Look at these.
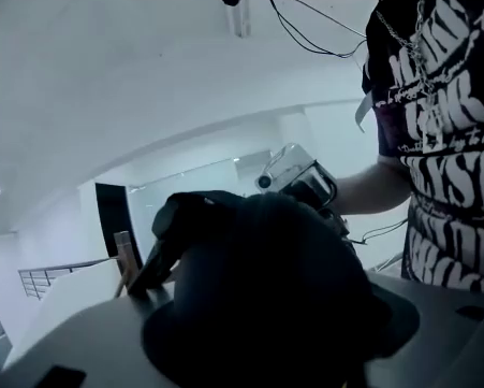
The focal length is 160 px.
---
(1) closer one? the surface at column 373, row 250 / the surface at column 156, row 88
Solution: the surface at column 373, row 250
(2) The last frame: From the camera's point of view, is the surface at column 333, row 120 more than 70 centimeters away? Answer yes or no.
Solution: yes
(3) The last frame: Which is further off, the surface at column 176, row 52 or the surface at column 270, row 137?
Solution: the surface at column 270, row 137
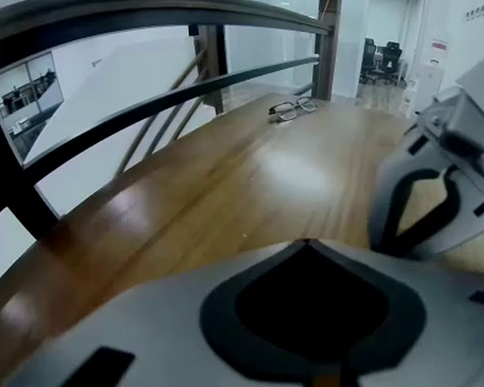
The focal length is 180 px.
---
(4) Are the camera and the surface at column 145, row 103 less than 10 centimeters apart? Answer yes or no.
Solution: no
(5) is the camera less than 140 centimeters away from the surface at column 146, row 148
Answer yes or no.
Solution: no
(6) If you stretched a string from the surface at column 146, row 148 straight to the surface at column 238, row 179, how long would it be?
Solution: approx. 187 centimeters
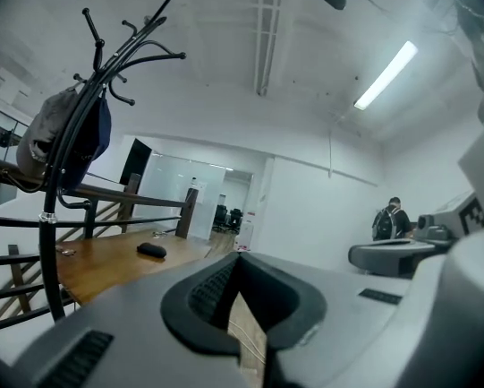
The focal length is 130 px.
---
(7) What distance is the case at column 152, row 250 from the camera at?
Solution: approx. 65 centimeters
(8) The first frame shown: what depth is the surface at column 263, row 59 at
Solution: approx. 163 centimeters
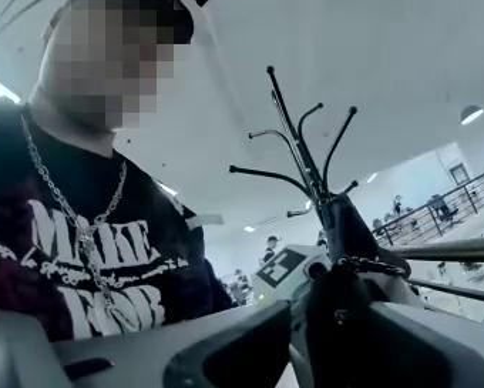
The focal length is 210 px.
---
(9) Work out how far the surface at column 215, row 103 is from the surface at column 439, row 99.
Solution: approx. 442 centimeters
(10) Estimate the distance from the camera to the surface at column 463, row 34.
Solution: approx. 173 centimeters
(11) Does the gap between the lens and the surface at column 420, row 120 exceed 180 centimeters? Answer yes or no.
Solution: yes
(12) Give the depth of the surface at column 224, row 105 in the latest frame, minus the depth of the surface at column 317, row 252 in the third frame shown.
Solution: 104 centimeters
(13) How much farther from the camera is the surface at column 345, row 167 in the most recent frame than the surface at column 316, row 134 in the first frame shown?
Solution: 326 centimeters
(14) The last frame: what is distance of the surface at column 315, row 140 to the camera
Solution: approx. 396 centimeters
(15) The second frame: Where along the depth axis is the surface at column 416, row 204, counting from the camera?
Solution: approx. 18 centimeters
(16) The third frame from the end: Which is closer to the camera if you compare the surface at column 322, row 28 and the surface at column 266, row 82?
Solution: the surface at column 322, row 28
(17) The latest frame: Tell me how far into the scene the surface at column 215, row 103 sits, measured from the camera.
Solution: approx. 309 centimeters
